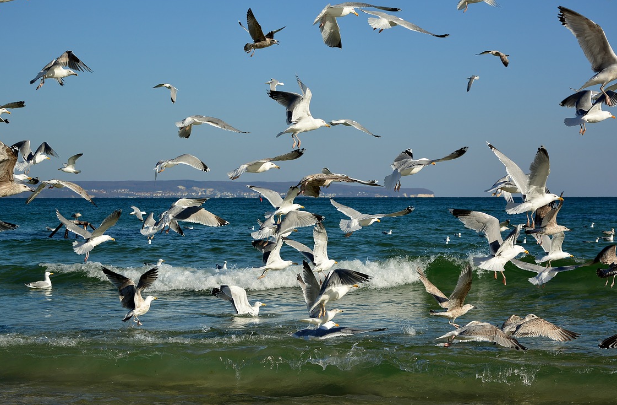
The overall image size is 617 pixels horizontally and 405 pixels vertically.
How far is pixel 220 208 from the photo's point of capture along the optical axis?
228ft

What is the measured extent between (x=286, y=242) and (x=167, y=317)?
328 cm

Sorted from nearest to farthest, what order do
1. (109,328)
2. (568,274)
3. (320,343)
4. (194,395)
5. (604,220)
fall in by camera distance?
1. (194,395)
2. (320,343)
3. (109,328)
4. (568,274)
5. (604,220)

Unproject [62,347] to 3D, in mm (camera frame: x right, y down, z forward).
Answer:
(-3552, 2098, 9137)

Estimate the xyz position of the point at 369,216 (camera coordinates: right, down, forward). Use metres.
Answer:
(0.93, 0.21, 9.45)

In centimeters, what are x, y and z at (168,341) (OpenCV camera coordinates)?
(-213, 210, 957)

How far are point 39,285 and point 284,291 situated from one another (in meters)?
6.33

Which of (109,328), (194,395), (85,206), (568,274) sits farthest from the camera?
(85,206)

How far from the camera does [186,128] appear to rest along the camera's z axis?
33.0 feet

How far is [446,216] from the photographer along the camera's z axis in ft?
152

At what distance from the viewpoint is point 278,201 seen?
10.3m

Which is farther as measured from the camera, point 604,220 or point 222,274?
point 604,220

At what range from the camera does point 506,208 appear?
8.39 m

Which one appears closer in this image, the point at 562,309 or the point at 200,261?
the point at 562,309

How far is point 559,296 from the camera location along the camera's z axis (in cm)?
1368

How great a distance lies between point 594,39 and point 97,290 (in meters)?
12.7

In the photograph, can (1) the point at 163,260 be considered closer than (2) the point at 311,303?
No

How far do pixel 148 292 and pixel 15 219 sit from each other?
3737 cm

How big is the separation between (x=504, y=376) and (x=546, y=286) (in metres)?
7.77

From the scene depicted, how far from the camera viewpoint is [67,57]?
11.2 meters

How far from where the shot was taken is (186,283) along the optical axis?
53.0 ft

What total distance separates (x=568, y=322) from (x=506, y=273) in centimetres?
527

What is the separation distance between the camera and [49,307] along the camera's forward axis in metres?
13.3
